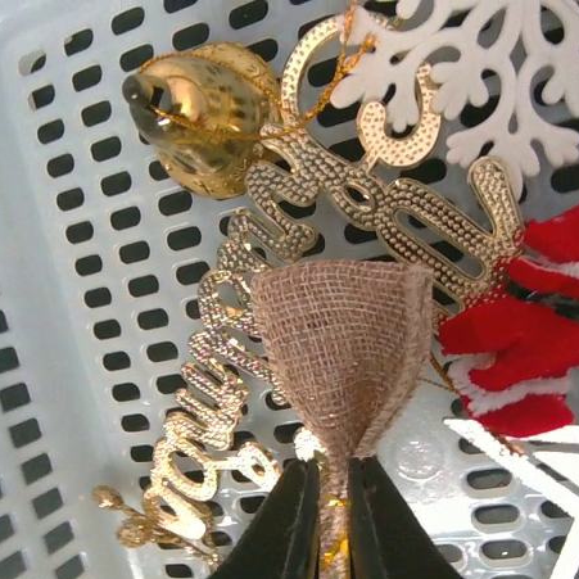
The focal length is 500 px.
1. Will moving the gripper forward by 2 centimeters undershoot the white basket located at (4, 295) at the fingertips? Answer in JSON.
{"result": true}
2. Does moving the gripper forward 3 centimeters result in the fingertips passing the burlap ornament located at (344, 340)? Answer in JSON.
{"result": true}
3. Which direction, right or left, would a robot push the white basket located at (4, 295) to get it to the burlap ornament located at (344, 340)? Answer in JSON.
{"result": "right"}
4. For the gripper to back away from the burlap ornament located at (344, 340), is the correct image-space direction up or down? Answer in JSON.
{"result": "down"}
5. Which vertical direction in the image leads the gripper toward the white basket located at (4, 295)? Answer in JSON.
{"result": "up"}
